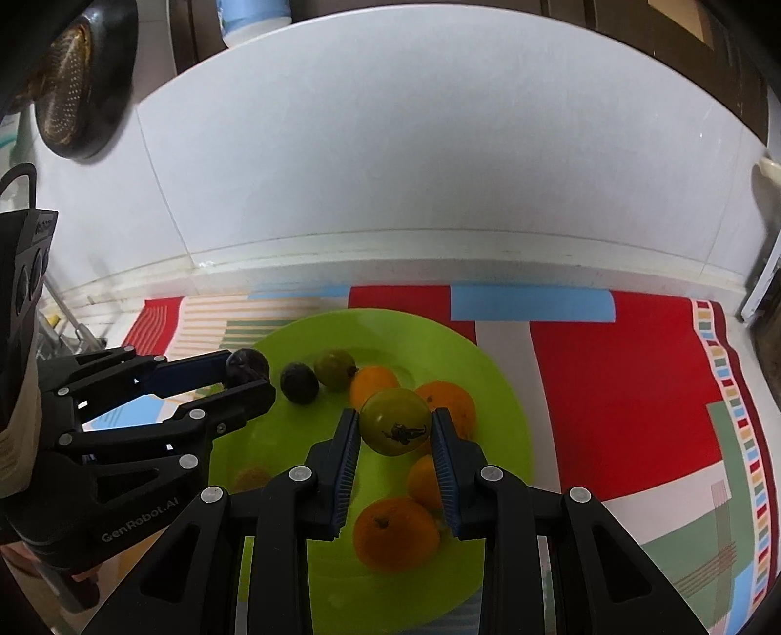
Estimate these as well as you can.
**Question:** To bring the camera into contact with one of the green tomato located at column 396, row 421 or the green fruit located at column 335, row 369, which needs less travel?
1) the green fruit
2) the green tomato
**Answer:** 2

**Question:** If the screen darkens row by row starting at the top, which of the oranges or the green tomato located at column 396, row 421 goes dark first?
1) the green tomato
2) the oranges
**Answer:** 1

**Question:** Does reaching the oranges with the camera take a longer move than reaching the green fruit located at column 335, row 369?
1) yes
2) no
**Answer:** 2

